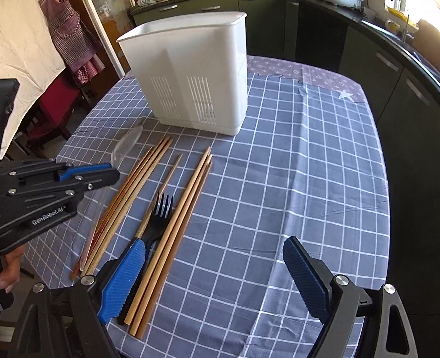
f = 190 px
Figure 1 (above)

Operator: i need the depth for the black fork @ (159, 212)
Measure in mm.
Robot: Roughly 217 millimeters.
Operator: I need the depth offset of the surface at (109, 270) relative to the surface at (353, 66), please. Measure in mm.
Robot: Roughly -584 millimeters.
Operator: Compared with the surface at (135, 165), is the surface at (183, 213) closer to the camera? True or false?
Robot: True.
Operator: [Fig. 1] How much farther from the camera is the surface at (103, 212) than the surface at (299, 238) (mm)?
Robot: Roughly 40 millimeters.
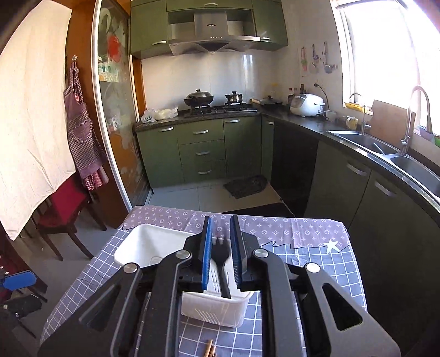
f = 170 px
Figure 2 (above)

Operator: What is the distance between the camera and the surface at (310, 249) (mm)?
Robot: Roughly 298 millimeters.
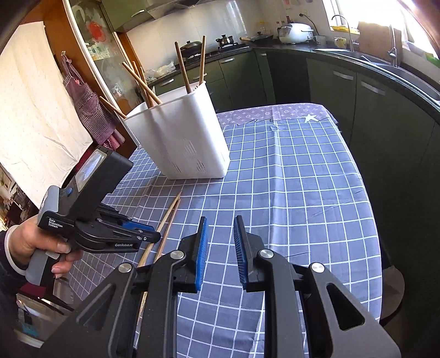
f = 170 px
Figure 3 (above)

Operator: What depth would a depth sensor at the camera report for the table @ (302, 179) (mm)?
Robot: Roughly 242 millimeters.
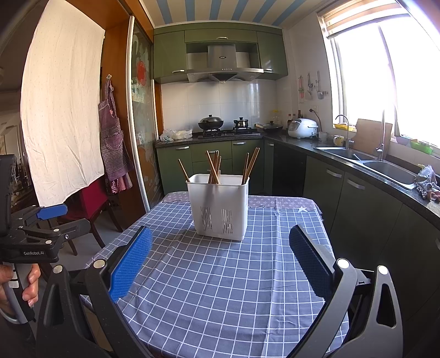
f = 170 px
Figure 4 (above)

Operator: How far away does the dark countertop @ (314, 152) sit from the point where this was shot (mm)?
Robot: Roughly 992 millimeters.
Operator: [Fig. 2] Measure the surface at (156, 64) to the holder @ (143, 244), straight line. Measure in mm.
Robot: Roughly 2190 millimeters.
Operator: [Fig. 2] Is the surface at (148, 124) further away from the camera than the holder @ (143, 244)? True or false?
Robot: True.
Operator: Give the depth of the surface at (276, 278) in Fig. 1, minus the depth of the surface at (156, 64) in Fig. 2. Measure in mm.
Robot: -1446 millimeters.
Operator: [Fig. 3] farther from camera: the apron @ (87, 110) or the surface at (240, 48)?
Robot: The surface at (240, 48).
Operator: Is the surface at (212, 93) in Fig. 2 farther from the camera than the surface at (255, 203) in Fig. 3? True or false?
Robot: True.
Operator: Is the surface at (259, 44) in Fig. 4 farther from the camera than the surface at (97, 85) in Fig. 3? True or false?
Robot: True.
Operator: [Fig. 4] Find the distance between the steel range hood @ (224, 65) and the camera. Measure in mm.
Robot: Roughly 1794 millimeters.
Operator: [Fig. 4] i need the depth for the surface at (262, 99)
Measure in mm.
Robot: Roughly 2276 millimeters.
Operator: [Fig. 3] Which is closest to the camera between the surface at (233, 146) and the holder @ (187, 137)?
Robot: The holder @ (187, 137).
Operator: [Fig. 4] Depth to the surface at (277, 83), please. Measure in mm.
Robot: Roughly 2153 millimeters.
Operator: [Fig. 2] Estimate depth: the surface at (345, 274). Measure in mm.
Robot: Roughly 221 millimeters.
